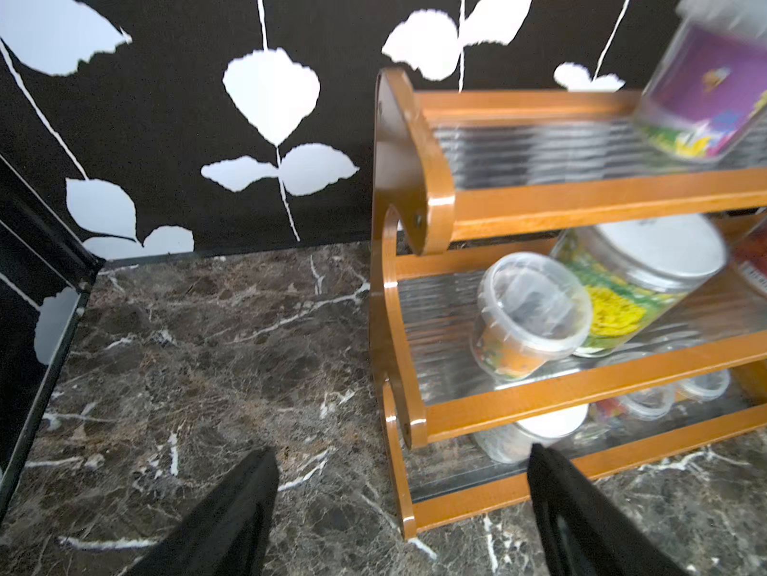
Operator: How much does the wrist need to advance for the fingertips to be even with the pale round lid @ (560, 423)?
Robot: 120 millimetres
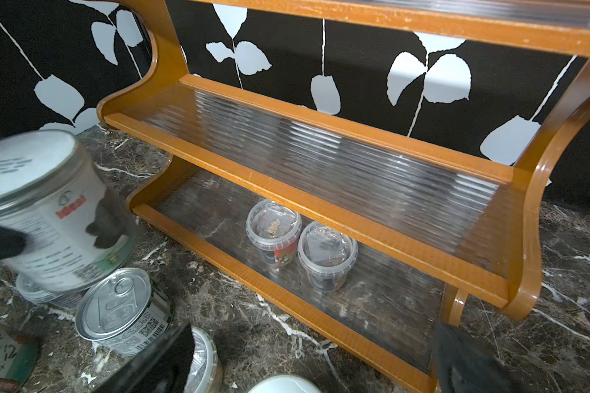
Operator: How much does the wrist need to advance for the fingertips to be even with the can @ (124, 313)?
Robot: 120 millimetres
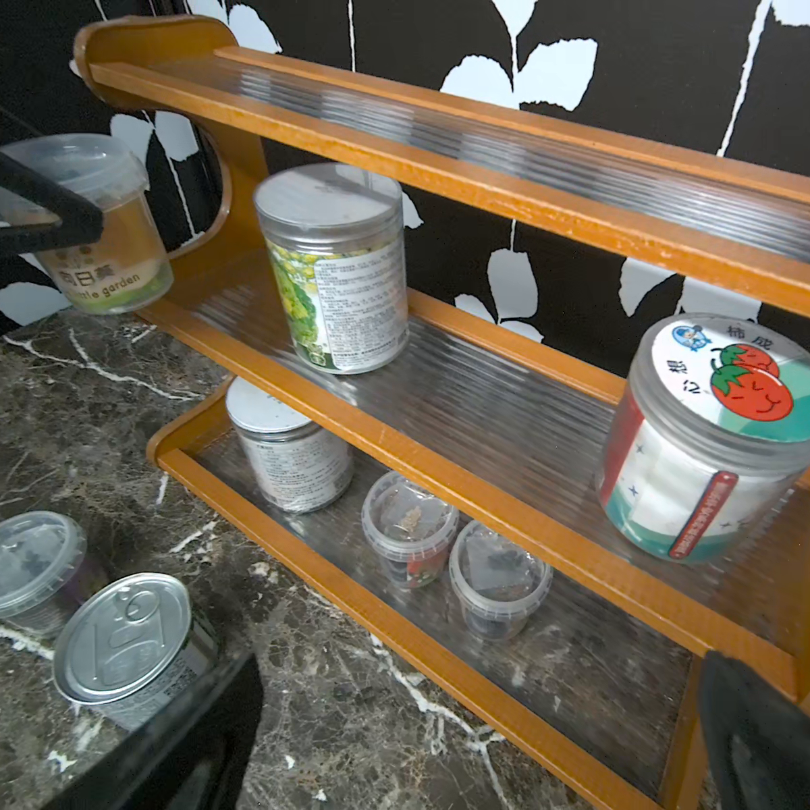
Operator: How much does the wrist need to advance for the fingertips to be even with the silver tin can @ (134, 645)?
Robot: 128 millimetres
